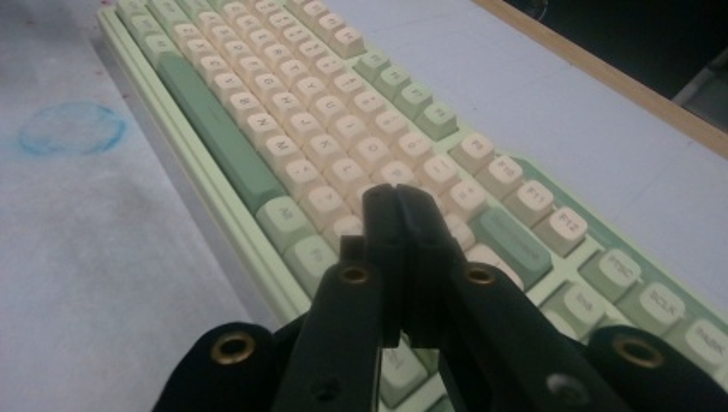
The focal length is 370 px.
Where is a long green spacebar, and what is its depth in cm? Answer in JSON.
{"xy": [256, 184], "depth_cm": 16.2}
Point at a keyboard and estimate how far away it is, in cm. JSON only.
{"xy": [299, 121], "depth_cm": 18.9}
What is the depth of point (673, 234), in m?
0.231
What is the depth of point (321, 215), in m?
0.157
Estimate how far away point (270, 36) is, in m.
0.230
